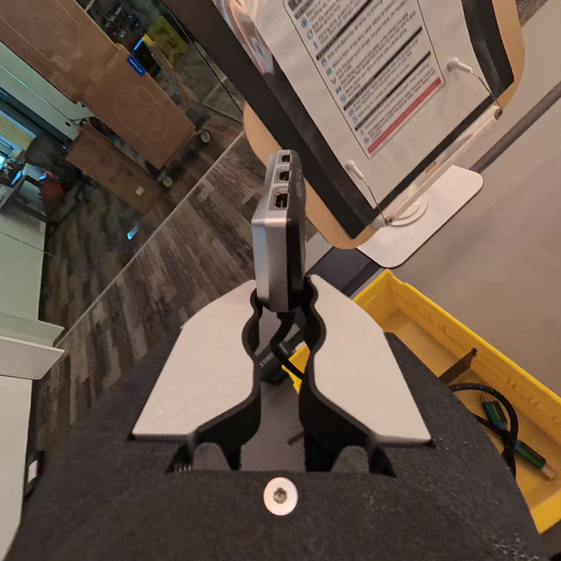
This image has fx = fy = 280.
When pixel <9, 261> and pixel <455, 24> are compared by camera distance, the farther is pixel <9, 261>.
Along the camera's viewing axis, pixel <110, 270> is 2.94 m out.
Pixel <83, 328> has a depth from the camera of 2.72 m.
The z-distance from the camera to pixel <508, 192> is 0.46 m.
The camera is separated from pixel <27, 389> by 2.58 m.
